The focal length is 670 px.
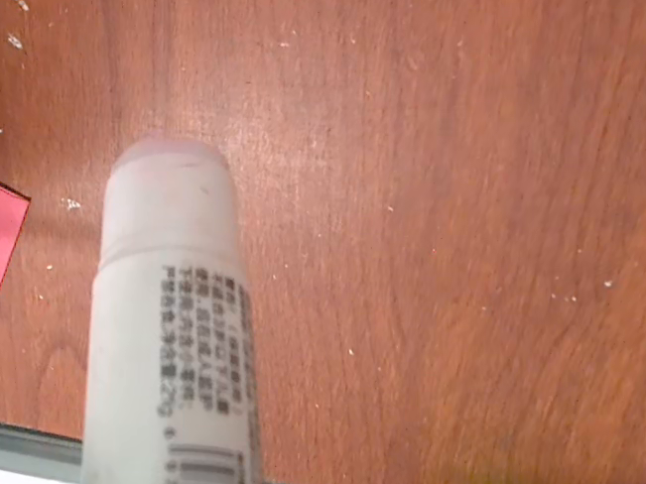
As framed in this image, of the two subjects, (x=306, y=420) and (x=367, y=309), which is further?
(x=306, y=420)

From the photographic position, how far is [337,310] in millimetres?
228

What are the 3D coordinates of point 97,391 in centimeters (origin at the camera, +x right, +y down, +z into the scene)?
(-3.0, 1.8, 8.7)

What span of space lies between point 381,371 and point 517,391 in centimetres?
4.2

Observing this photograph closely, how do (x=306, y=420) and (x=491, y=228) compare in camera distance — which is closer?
(x=491, y=228)

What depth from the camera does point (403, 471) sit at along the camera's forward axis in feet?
0.85

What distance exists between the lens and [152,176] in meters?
0.10

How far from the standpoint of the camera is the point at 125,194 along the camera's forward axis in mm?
101

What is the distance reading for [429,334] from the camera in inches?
9.06

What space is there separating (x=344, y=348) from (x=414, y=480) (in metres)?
0.06

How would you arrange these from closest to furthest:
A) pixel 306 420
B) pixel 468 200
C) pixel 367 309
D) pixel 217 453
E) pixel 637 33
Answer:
1. pixel 217 453
2. pixel 637 33
3. pixel 468 200
4. pixel 367 309
5. pixel 306 420

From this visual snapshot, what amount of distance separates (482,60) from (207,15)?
75 mm

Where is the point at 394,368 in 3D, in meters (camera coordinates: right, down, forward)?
(0.021, 0.038, 0.238)

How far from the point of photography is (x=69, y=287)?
23.2cm

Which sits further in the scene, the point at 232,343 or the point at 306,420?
the point at 306,420

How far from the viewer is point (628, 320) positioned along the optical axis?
0.22m

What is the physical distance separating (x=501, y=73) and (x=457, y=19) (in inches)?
0.72

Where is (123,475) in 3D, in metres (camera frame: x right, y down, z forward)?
(-0.024, 0.025, 0.079)

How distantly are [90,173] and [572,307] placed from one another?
0.499ft

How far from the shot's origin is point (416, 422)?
24.8 centimetres

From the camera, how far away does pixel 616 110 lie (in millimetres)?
191

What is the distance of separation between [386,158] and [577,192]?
51 millimetres

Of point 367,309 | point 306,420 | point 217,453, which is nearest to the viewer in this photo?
point 217,453
